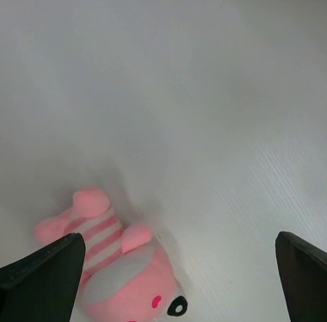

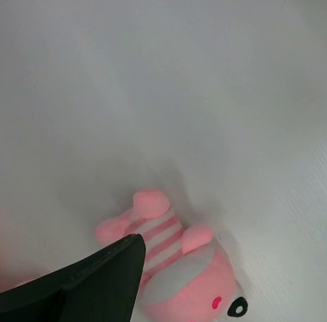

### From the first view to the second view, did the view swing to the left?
Yes

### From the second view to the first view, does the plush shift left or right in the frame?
Left

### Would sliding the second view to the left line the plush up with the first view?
Yes

